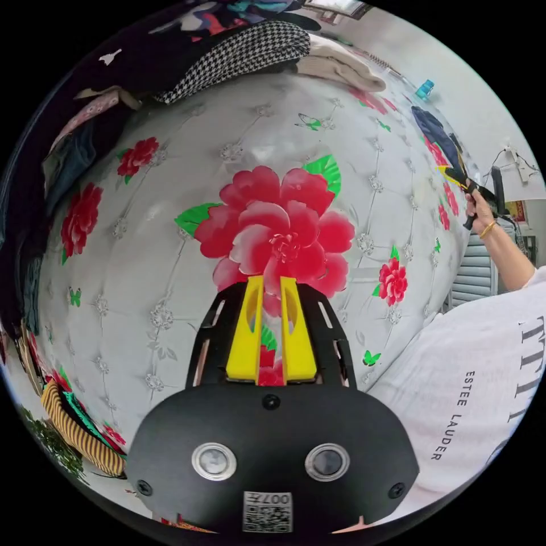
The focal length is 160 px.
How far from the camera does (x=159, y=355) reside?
0.595 feet

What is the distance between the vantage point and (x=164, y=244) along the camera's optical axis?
0.179m

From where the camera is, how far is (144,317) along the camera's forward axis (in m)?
0.176

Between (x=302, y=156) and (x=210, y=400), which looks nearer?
(x=210, y=400)

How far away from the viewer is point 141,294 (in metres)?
0.175

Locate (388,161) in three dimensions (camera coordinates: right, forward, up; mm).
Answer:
(239, 232, 242)

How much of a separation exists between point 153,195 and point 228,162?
120 mm

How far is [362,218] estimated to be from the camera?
0.219 metres

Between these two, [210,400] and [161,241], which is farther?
[161,241]

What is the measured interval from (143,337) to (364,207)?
393 mm

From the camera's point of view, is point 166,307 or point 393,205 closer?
point 166,307

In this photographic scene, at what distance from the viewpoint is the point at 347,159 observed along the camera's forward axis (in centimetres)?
21.5

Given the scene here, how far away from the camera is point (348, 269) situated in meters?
0.217

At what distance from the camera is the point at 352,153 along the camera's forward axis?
0.714 ft

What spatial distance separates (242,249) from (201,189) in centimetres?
10.3

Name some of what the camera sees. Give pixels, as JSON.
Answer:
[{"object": "sleeve", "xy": [435, 133]}, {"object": "striped garment", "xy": [74, 426]}]

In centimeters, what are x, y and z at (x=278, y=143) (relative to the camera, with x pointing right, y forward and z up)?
(0.6, 19.9, 20.8)

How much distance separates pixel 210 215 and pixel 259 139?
0.147 m
